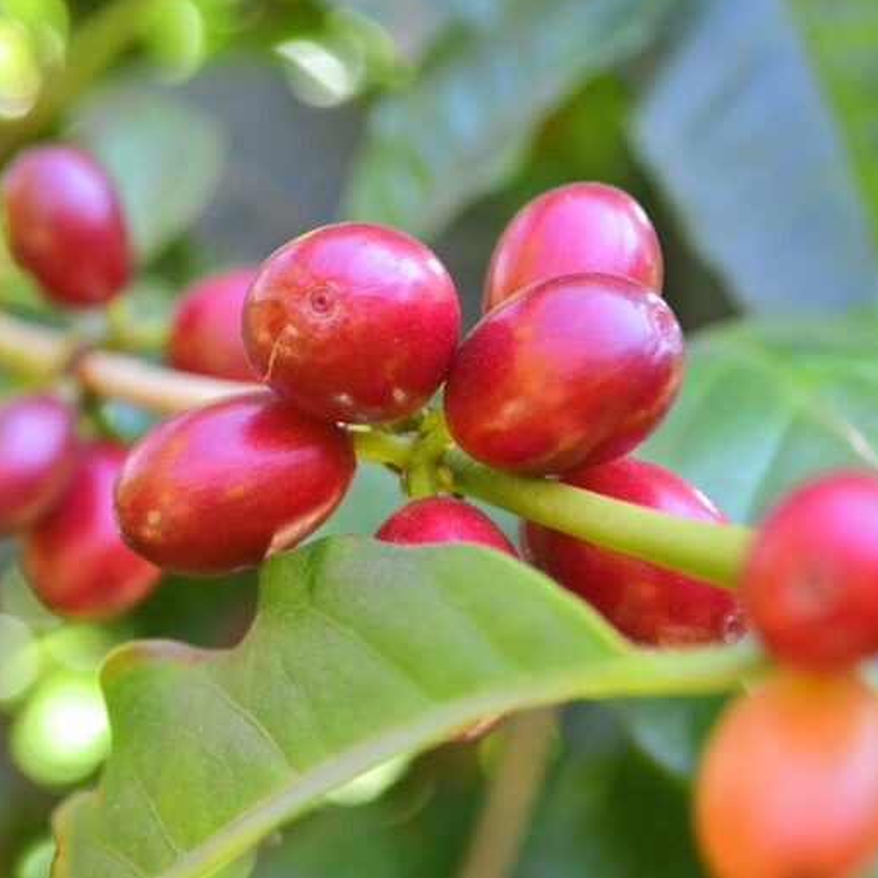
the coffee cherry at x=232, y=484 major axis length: 0.6 inches.
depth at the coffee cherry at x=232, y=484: 5.6 inches.
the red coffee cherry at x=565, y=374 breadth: 0.6 inches.
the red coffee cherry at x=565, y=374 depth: 5.3 inches.
